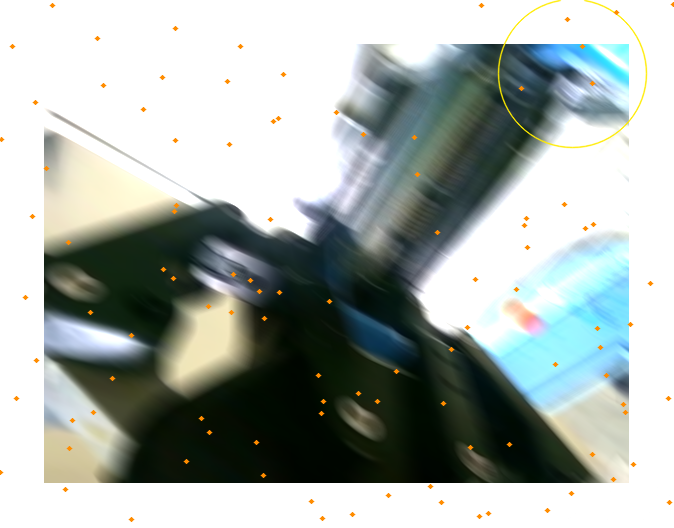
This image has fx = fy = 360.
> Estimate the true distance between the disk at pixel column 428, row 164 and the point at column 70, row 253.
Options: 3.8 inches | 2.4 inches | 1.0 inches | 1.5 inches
3.8 inches
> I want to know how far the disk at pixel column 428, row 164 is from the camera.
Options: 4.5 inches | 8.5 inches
4.5 inches
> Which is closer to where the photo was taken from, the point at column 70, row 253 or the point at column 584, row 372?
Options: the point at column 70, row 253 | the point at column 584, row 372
the point at column 70, row 253
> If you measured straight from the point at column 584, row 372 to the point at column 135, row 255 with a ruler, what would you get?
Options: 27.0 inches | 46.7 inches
27.0 inches
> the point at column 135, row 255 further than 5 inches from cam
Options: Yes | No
No
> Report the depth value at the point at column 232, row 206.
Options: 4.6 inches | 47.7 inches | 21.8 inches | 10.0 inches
4.6 inches
